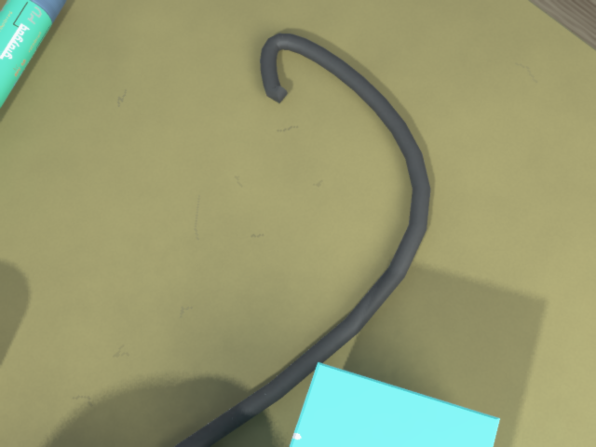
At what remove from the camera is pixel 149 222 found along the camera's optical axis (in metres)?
0.300

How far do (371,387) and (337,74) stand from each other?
0.131 metres

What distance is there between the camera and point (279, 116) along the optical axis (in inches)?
12.32

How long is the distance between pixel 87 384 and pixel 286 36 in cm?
14.2

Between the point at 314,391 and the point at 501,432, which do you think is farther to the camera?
the point at 501,432

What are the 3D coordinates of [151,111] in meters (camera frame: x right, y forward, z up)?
(-0.054, 0.319, 0.041)

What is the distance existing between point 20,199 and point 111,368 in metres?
0.073

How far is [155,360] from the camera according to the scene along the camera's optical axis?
0.916 ft

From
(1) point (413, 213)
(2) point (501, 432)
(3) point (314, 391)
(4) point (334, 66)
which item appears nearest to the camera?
(3) point (314, 391)

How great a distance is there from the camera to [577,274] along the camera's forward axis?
0.911ft

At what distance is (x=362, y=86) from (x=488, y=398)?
11.6cm

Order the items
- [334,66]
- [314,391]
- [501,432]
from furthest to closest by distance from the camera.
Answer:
1. [334,66]
2. [501,432]
3. [314,391]

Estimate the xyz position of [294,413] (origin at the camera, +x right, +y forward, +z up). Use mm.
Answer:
(-1, 268, -59)

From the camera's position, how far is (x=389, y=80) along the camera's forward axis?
1.033 ft

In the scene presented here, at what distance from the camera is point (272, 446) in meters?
0.264

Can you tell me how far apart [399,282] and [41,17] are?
0.550 ft

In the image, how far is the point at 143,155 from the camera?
1.022 feet

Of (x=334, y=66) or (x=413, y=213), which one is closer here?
(x=413, y=213)

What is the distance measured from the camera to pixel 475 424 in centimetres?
21.8

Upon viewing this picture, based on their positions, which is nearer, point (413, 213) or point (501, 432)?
point (501, 432)

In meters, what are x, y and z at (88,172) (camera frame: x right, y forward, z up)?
(-0.075, 0.311, 0.018)

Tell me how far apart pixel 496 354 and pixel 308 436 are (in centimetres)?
7.8

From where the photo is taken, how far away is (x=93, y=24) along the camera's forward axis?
338 millimetres
